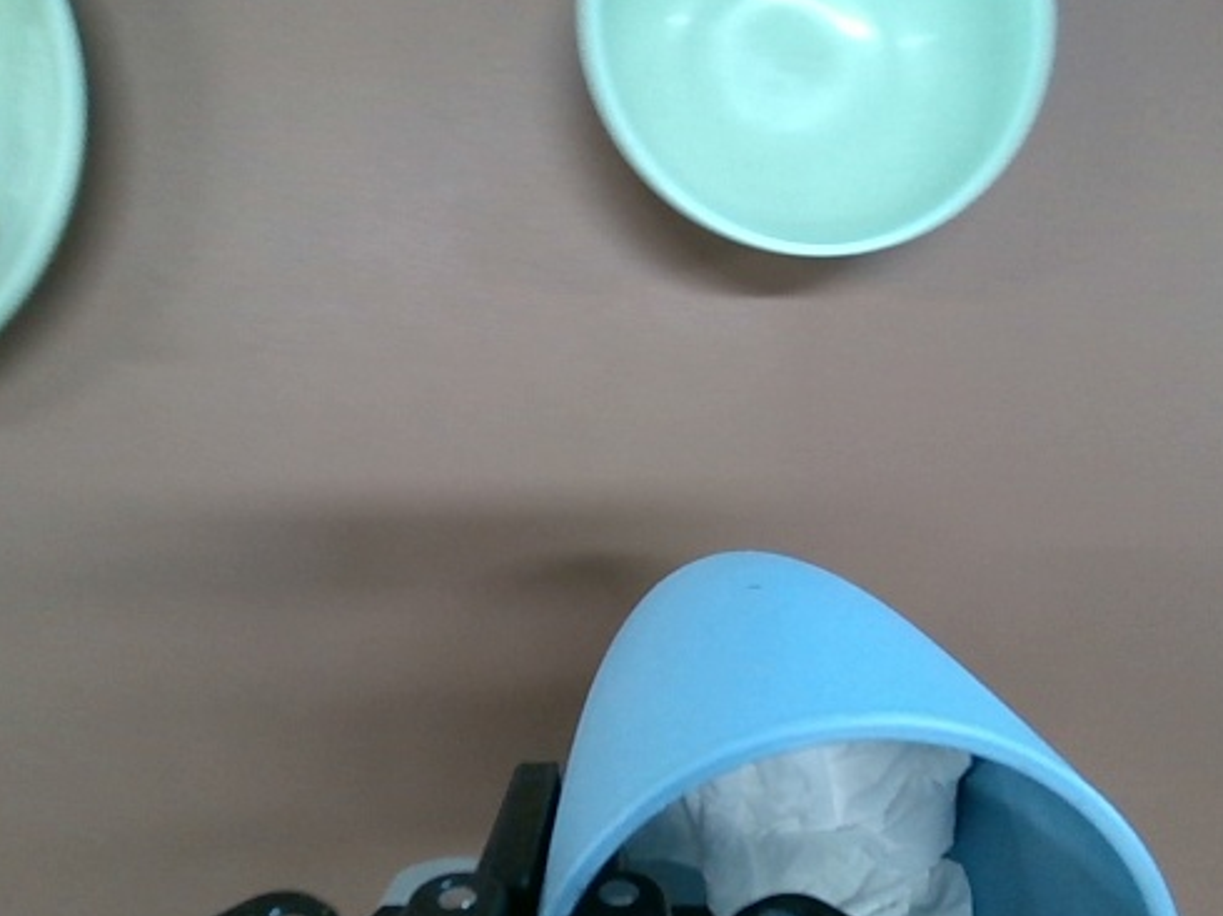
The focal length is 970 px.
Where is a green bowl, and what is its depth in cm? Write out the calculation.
Location: (819, 21)
Opposite edges: (580, 51), (1052, 51)
Apparent size = 1052 - 580 = 472 px
Actual size: about 13.7 cm
Distance from the camera = focal length * actual size / apparent size = 970 * 13.7 / 472 = 28.2 cm
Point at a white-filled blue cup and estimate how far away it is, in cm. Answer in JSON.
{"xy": [752, 657], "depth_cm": 13.9}
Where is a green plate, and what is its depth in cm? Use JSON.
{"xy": [13, 56], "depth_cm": 28.9}
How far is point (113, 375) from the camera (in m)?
0.309
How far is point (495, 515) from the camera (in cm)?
32.6
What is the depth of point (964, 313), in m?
0.339
